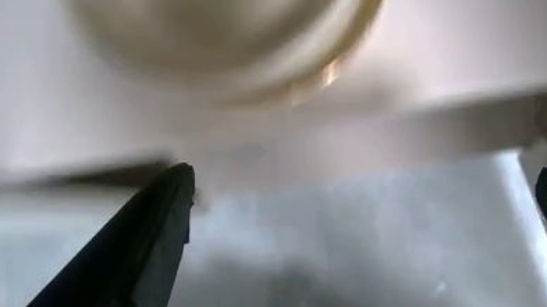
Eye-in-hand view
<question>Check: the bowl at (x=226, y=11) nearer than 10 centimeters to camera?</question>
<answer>No.</answer>
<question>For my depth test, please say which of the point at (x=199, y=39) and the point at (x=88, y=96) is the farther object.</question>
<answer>The point at (x=88, y=96).</answer>
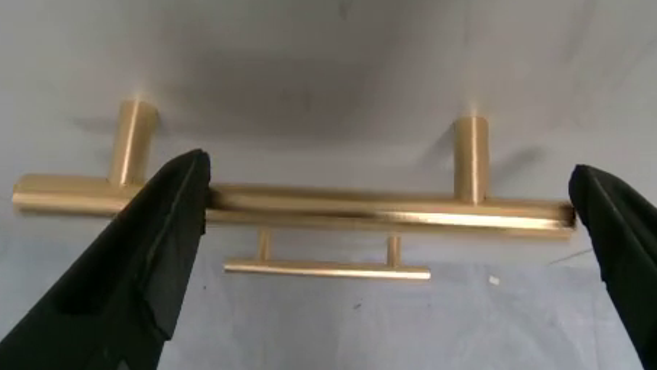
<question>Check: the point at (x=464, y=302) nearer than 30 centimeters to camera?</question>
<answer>No.</answer>
